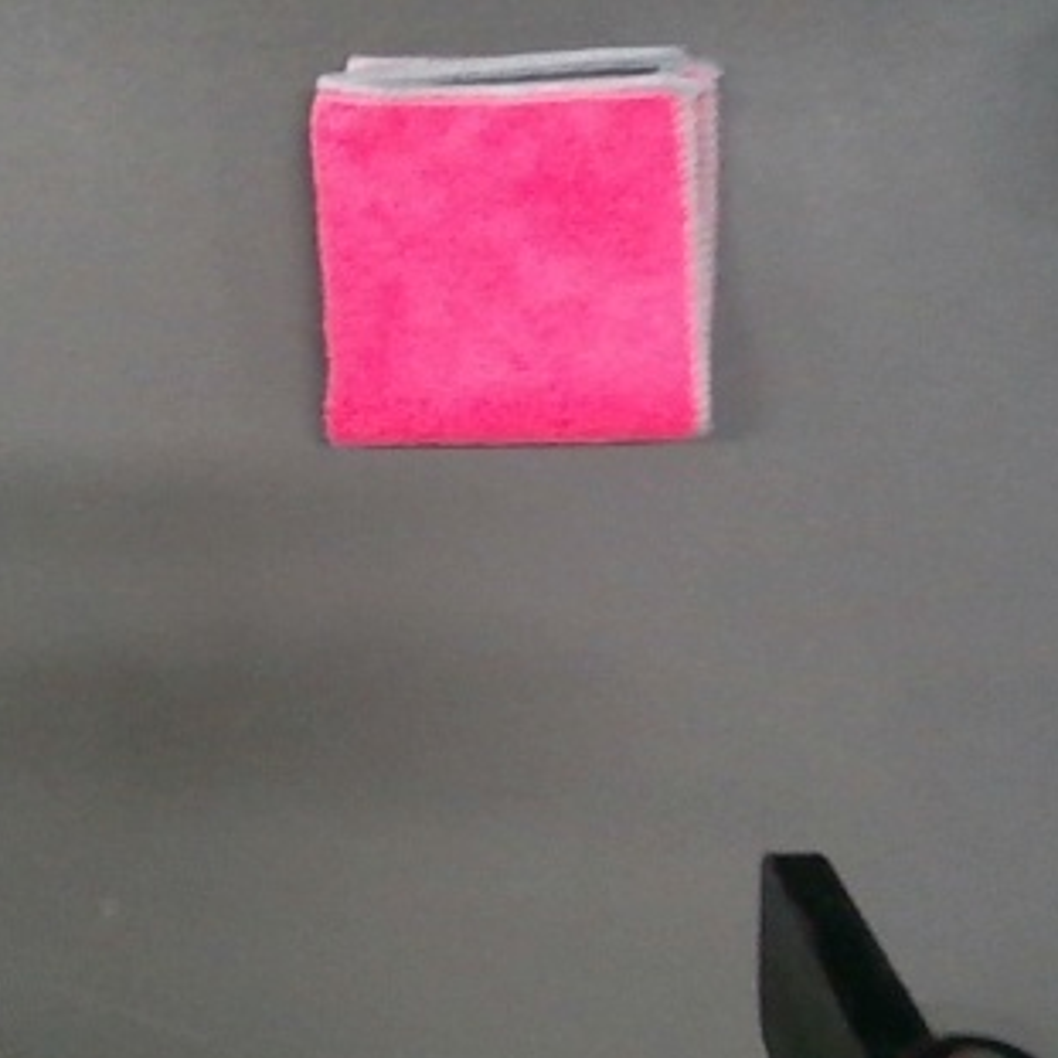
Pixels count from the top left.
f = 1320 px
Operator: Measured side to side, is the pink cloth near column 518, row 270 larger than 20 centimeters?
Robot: Nope
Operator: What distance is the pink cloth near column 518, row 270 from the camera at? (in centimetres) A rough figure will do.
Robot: About 41 centimeters.
